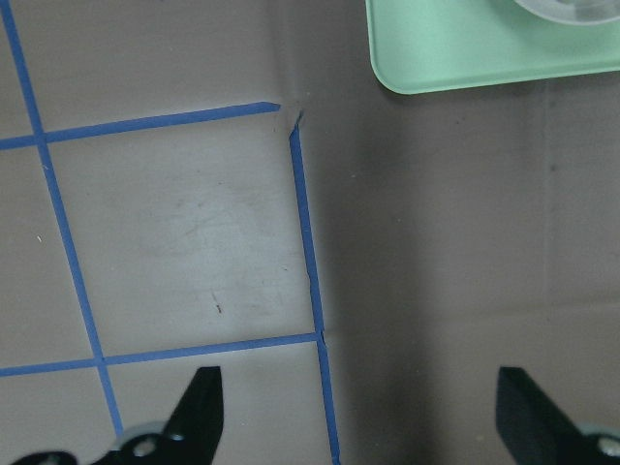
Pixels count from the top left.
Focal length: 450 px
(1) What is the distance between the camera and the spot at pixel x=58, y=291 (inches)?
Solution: 18.7 inches
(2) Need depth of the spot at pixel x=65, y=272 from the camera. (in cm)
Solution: 46.9 centimeters
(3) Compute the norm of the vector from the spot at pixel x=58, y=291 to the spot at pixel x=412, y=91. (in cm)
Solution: 41.1 centimeters
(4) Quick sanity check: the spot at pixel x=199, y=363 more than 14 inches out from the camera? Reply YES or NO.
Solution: YES
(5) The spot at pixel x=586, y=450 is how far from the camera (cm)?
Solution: 9.5 centimeters
